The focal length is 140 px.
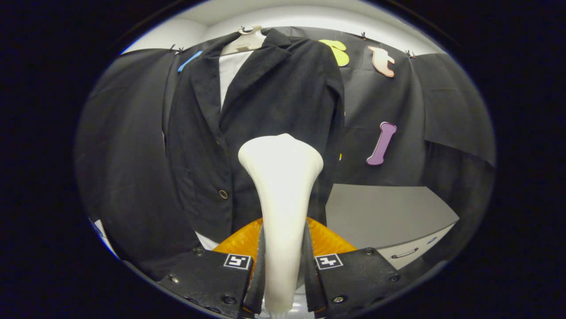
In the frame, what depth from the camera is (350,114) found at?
0.652m

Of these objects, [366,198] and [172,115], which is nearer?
[172,115]

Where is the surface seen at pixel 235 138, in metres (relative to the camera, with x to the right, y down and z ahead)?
(-0.094, -0.048, 0.245)

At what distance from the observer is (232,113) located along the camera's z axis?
0.231 m

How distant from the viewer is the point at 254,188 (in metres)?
0.257

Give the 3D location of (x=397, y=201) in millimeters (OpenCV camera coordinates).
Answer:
(365, 150, 346)

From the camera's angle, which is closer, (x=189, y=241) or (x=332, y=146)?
(x=332, y=146)

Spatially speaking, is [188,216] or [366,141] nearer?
[188,216]

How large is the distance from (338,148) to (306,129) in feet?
0.273

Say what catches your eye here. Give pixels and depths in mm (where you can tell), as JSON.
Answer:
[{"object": "dark jacket", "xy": [261, 133], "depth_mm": 242}, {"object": "hanger", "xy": [244, 40]}]

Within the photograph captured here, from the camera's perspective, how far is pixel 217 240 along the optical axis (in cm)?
28.7

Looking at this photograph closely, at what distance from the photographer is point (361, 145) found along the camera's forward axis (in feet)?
2.334

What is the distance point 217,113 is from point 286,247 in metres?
0.261

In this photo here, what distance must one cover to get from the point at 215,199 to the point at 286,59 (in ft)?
1.181

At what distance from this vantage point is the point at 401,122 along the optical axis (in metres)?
0.620

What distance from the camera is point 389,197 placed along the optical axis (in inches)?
14.78

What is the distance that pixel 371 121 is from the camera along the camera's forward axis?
651mm

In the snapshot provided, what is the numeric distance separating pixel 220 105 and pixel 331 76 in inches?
8.70
